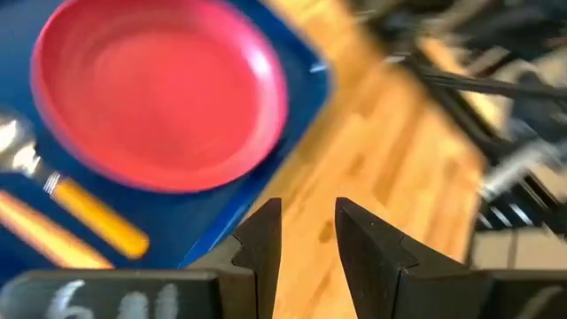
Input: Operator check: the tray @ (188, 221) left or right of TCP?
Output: left
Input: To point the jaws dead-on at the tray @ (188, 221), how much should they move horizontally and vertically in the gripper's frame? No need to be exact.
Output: left 11 cm, down 11 cm
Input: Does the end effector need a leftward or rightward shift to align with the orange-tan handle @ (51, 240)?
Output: left
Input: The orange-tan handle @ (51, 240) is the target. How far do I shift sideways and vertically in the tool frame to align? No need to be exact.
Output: left 21 cm, down 9 cm
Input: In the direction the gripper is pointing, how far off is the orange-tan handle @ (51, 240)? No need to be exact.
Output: 11 cm
